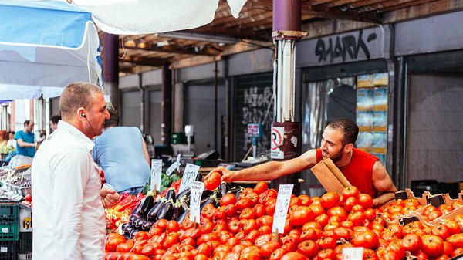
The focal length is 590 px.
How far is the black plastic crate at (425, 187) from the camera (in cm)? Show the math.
Edge pixels: (410, 188), (437, 187)
Actual span ≈ 39.2 cm
Span in the image = sqrt((437 - 410)^2 + (188 - 187)^2) = 27 px
Distance from the camera = focal length * actual span / span in the image = 590 * 39.2 / 27 = 856.6 cm
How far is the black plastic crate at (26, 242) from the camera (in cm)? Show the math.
Edge pixels: (25, 232), (24, 253)
Actual span ≈ 26.3 cm
Span in the image = sqrt((25 - 24)^2 + (253 - 232)^2) = 21 px
Distance from the camera = focal length * actual span / span in the image = 590 * 26.3 / 21 = 738.9 cm
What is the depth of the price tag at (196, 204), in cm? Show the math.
Edge pixels: (198, 181), (192, 222)
Actual span ≈ 27.7 cm
Span in the image = sqrt((198 - 192)^2 + (222 - 181)^2) = 41 px
Distance from the camera = focal length * actual span / span in the image = 590 * 27.7 / 41 = 398.6 cm
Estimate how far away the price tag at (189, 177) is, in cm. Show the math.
Edge pixels: (190, 163), (180, 192)
Actual span ≈ 25.4 cm
Span in the image = sqrt((190 - 180)^2 + (192 - 163)^2) = 31 px
Distance from the camera = focal length * actual span / span in the image = 590 * 25.4 / 31 = 483.4 cm
